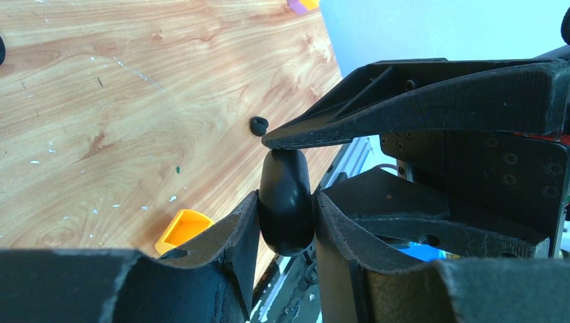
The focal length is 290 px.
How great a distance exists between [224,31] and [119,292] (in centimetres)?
34.3

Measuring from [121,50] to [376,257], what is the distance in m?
0.24

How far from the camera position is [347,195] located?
0.17 meters

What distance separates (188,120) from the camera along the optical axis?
0.27 m

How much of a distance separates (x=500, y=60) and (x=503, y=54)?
53.7cm

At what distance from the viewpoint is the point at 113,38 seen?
0.721ft

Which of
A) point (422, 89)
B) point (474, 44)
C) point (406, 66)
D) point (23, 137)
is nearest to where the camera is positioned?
point (422, 89)

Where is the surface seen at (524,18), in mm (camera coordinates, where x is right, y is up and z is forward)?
(394, 245, 483)

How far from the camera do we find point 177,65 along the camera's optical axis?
0.27 meters

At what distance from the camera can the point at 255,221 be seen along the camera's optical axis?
0.342 ft

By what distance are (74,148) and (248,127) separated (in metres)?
0.18

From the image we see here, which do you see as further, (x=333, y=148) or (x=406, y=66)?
(x=333, y=148)

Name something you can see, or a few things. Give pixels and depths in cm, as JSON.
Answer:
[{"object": "earbud", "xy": [286, 208], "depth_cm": 12.0}]

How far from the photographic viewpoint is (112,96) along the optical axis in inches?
8.41

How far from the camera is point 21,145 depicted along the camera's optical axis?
0.17 m

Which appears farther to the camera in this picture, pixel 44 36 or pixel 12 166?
pixel 44 36

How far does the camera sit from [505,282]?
3.4cm

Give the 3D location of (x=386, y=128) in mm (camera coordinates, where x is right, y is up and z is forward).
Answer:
(42, 16, 128)
